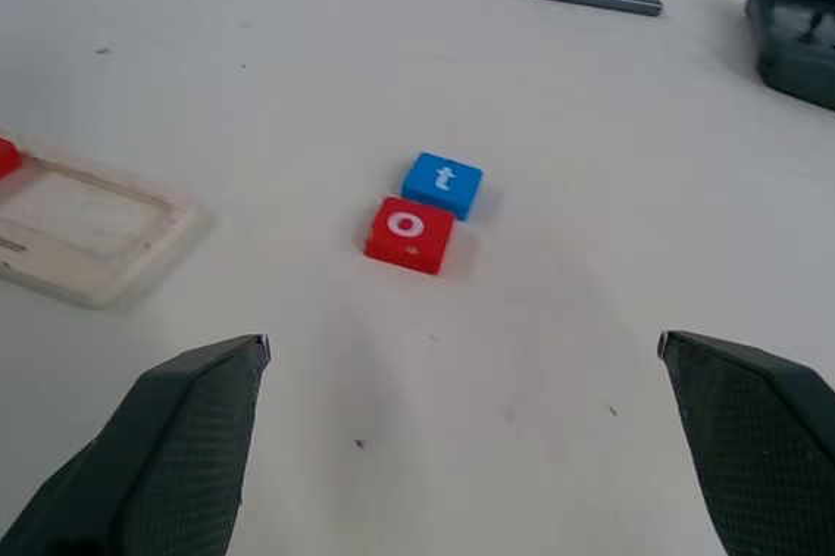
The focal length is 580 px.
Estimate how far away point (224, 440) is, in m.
0.082
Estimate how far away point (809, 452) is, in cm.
6.5
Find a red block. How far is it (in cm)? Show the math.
Pixel: (410, 233)
Opposite edges: (373, 223), (445, 244)
Apparent size = √((445 − 373)² + (244 − 223)²) = 75 px
Actual size ≈ 3.0 cm
Distance = focal length × actual size ÷ apparent size = 580 × 3.0 ÷ 75 = 23.2 cm
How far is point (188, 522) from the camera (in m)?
0.069
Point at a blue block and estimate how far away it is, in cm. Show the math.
Pixel: (443, 183)
Opposite edges: (411, 171), (473, 196)
Apparent size = √((473 − 411)² + (196 − 171)²) = 67 px
Actual size ≈ 3.0 cm
Distance = focal length × actual size ÷ apparent size = 580 × 3.0 ÷ 67 = 26.0 cm
